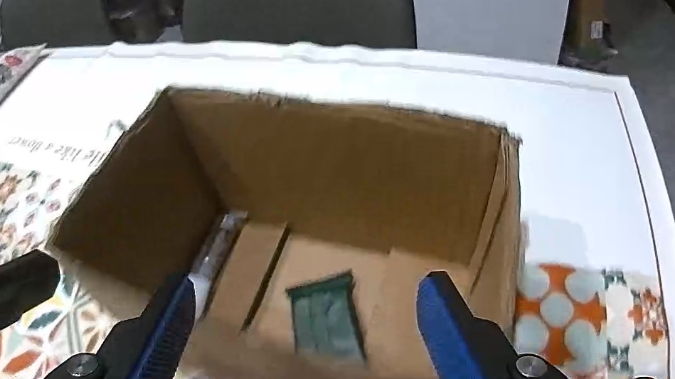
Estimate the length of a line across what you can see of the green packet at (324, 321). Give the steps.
Physical size ≈ 4.9 cm
Endpoints: (291, 326), (359, 316)
Size in the image = √((359 − 291)² + (326 − 316)²) = 69 px
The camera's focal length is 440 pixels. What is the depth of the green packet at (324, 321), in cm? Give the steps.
Distance = focal length × physical size / size in the image = 440 × 4.9 / 69 = 31.2 cm
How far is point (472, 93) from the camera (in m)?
0.476
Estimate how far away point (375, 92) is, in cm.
50.2
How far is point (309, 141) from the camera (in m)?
0.278
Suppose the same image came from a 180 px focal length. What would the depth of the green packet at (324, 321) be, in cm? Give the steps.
Distance = focal length × physical size / size in the image = 180 × 4.9 / 69 = 12.8 cm
